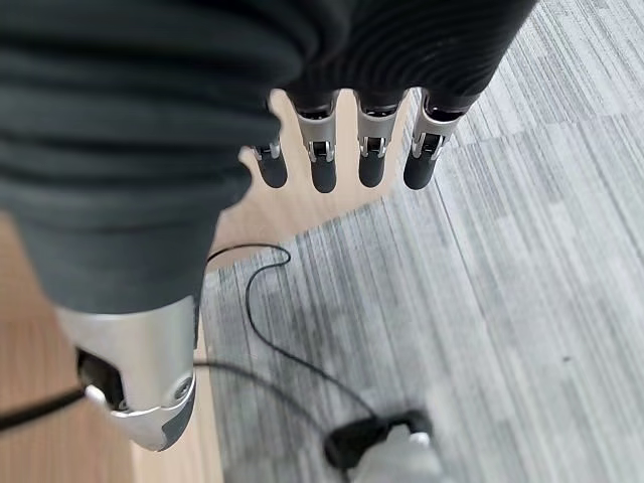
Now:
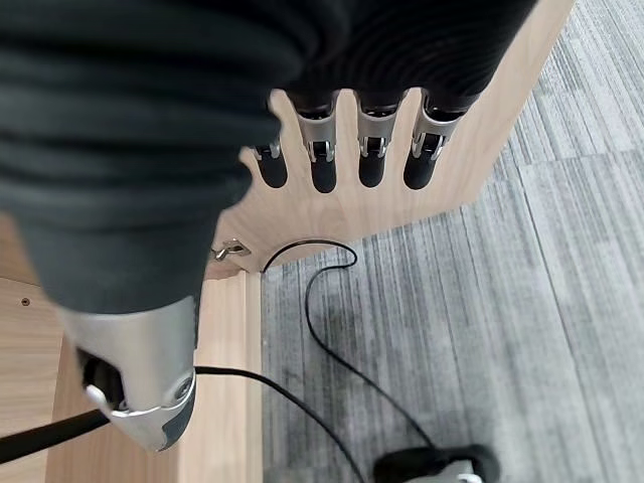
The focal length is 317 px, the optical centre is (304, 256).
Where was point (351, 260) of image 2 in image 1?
[286, 258]
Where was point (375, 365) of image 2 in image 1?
[319, 353]
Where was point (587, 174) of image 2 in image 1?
[485, 157]
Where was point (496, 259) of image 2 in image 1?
[415, 241]
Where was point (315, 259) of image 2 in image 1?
[251, 260]
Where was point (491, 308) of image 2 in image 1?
[415, 286]
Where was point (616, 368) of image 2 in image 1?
[519, 325]
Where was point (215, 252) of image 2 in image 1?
hidden
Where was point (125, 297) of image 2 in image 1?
on the gripper
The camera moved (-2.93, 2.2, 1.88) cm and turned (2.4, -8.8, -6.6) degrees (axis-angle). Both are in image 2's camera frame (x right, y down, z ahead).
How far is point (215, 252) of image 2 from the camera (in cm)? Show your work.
Same point in image 1: hidden, so can't triangulate
Estimated depth: about 47.8 cm
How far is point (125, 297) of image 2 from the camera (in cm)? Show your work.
Same point in image 1: it moves with the camera, so can't triangulate
Estimated depth: about 5.3 cm
